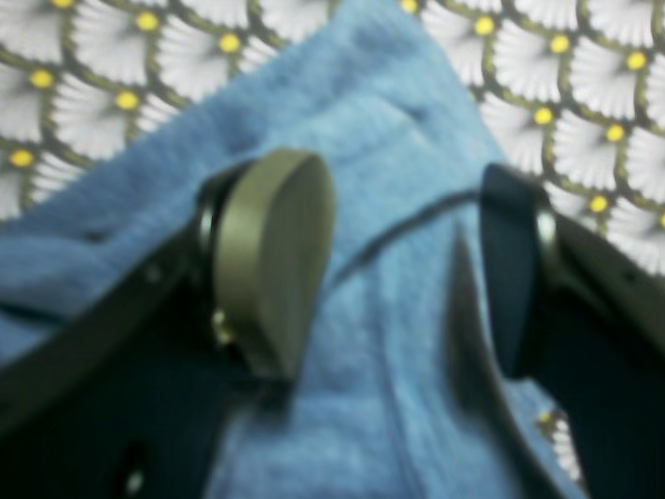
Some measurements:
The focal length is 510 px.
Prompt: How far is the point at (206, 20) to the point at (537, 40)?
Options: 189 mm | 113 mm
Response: 113 mm

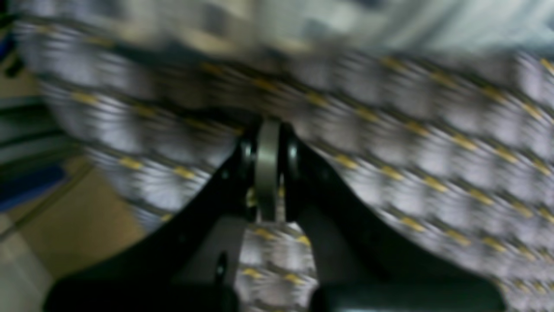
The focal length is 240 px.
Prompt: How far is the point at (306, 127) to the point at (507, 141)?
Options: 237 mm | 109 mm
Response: 109 mm

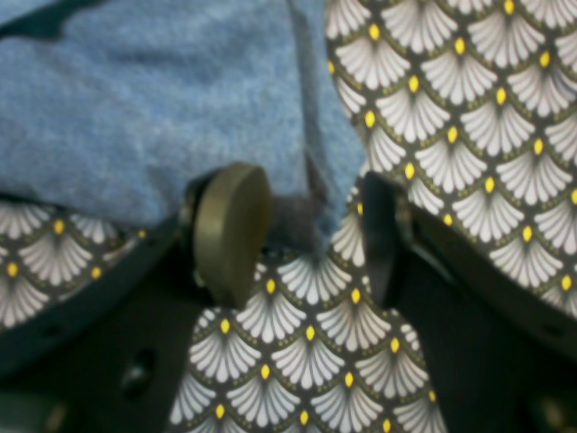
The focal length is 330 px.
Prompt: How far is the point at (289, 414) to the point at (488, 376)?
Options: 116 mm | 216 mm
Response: 116 mm

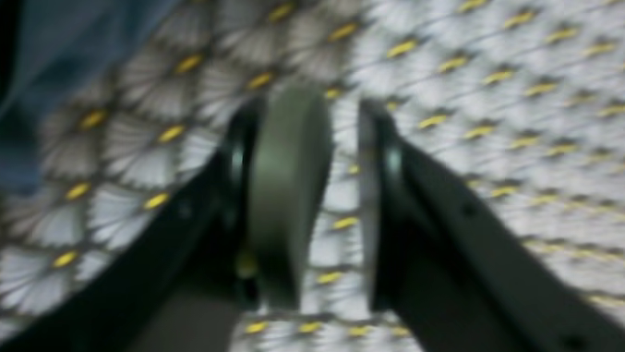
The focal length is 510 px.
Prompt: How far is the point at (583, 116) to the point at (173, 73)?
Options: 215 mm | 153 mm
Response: 215 mm

